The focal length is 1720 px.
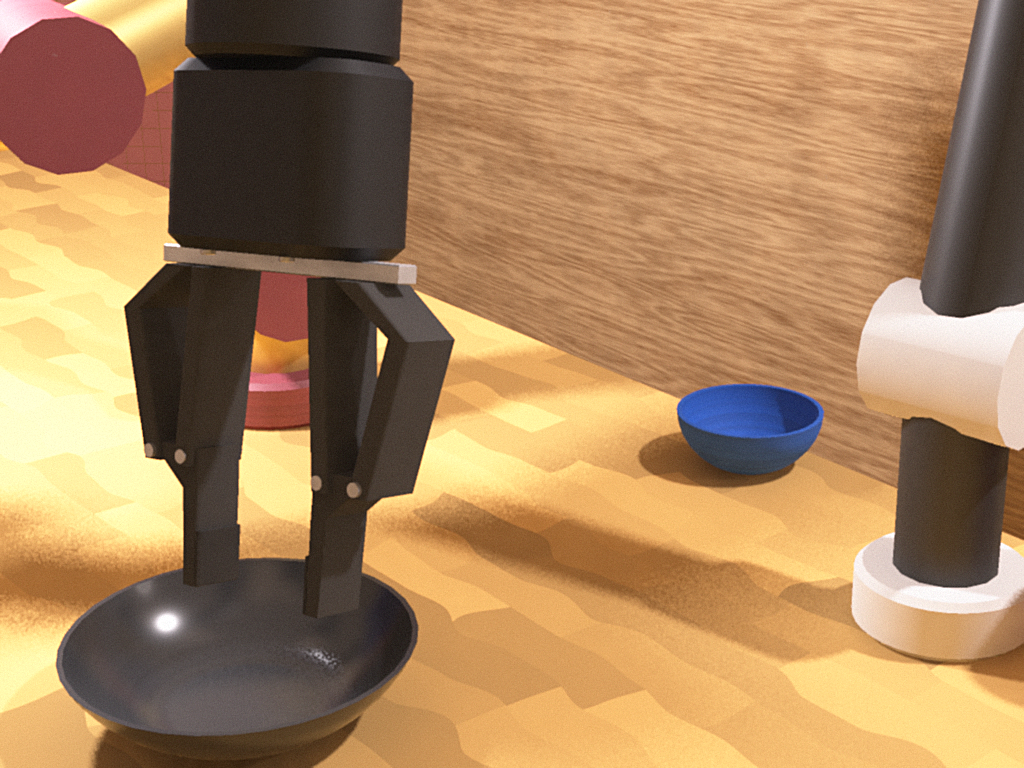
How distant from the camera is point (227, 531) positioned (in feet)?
1.882

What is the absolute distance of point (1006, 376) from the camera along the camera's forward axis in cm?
84.1

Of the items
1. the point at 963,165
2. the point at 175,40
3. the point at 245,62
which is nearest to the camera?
the point at 245,62

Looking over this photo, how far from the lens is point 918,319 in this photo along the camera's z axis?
87.2 centimetres

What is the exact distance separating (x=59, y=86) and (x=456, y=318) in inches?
21.64

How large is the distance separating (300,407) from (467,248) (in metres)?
0.896

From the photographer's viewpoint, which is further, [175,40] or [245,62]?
[175,40]

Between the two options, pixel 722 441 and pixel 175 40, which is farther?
pixel 722 441

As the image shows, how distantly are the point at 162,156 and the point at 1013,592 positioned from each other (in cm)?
293.8

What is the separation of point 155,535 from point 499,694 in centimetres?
28.9

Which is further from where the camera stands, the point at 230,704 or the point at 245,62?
the point at 230,704

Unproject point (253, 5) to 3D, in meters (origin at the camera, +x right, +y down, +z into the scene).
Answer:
(-0.076, -0.112, 0.507)

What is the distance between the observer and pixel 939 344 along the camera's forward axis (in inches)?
33.86

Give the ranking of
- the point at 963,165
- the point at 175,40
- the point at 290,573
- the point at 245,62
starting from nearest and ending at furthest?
the point at 245,62
the point at 963,165
the point at 290,573
the point at 175,40

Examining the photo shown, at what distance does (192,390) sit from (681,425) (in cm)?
61.4

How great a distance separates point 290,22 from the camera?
0.506 meters

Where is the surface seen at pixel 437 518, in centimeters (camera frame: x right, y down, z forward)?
(-4.7, 8.4, 107.9)

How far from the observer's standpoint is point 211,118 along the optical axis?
0.531 metres

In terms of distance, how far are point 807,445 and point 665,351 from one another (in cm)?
72.1

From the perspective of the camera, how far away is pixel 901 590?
90.4 centimetres

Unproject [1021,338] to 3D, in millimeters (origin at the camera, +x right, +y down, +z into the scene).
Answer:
(250, -22, 844)

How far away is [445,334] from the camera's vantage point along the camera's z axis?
520mm

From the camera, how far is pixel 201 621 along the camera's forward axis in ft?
3.025
